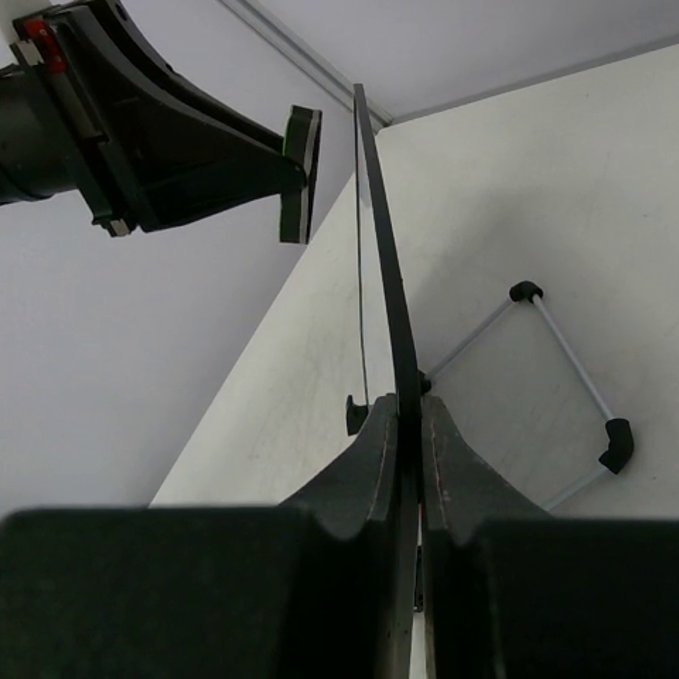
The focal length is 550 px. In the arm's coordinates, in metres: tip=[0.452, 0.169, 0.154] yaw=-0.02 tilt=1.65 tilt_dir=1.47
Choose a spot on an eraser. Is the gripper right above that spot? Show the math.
Eraser: pixel (299, 173)
Spot straight below the gripper: (676, 569)
Error right in the image ~ -0.056 m
Error up in the image ~ 0.179 m
Image right, in the arm's axes = (cos(yaw), sin(yaw)) = (cos(-0.02), sin(-0.02)) = (1.000, -0.020)
Image up, in the arm's axes = (-sin(yaw), cos(yaw)) = (0.020, 1.000)
Move = error right * image right + error up * image up = -0.056 * (1.000, -0.020) + 0.179 * (0.020, 1.000) = (-0.052, 0.180) m
Goal = tip + move = (0.452, 0.169) + (-0.052, 0.180) = (0.400, 0.349) m
Distance to move = sqrt((-0.052)**2 + 0.180**2) = 0.187 m
Lined up (within 0.02 m)? 0.187 >= 0.02, so no
